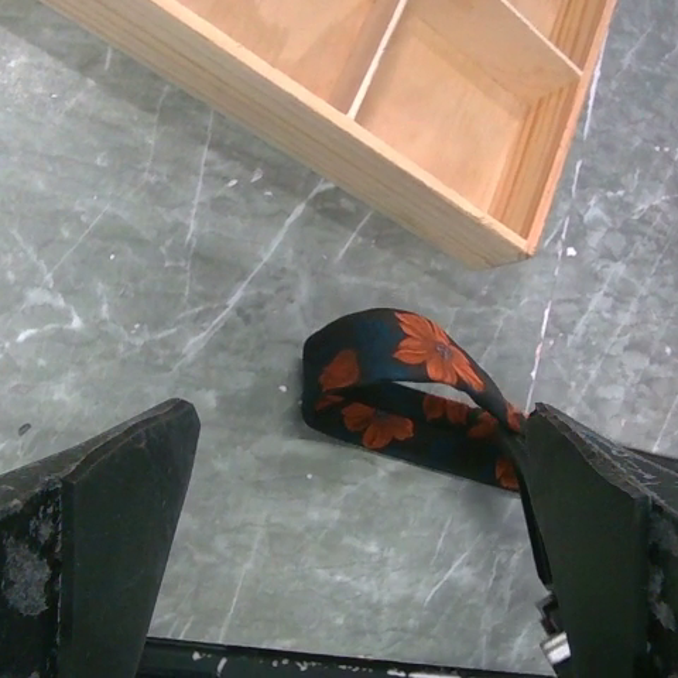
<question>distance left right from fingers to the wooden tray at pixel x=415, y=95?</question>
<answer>right by 0.022 m</answer>
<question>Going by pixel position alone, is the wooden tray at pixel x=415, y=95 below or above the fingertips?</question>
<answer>above</answer>
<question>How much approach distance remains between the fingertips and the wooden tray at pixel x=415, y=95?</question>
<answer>0.232 m</answer>
